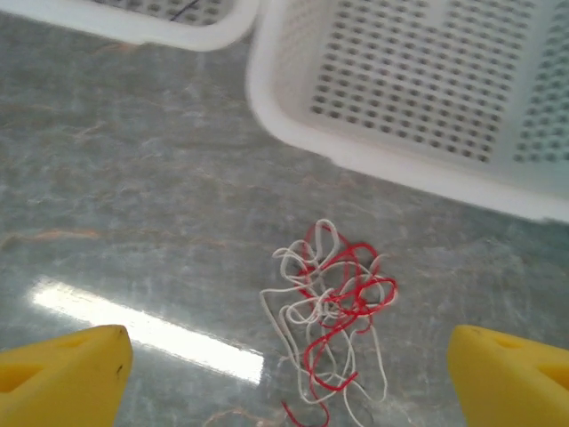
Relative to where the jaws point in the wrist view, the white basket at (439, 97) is 2.9cm up.
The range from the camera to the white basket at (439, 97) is 30.8cm.
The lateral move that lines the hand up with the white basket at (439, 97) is 13.4cm to the right.
